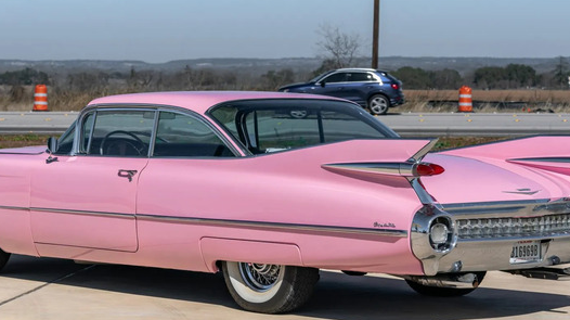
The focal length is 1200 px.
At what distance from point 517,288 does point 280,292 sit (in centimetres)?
241

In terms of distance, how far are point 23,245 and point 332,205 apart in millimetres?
2866

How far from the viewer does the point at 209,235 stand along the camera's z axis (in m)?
7.77

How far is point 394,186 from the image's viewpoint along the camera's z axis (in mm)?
7059

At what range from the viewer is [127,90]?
46388 mm

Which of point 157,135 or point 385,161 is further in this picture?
point 157,135

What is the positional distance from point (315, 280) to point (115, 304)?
1.52 m

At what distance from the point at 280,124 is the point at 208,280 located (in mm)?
1735

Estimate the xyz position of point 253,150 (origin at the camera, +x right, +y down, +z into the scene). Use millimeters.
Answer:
(-214, -65, 8022)

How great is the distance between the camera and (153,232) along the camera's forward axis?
8.08 metres

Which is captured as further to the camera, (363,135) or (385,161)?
(363,135)

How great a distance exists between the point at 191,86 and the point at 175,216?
47.9 meters

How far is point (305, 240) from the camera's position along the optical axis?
731 centimetres

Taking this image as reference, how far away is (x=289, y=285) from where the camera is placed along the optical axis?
7597 mm

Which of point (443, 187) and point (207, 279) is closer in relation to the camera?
point (443, 187)

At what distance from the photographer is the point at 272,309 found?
7.72 metres

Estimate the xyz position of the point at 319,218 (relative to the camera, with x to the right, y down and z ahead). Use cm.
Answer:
(21, 35, 724)

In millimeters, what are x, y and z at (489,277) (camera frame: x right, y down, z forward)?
(1645, 943, 9696)

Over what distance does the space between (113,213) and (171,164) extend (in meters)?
0.56

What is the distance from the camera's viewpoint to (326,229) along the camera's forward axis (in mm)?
7214

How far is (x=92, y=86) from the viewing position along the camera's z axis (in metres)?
63.2
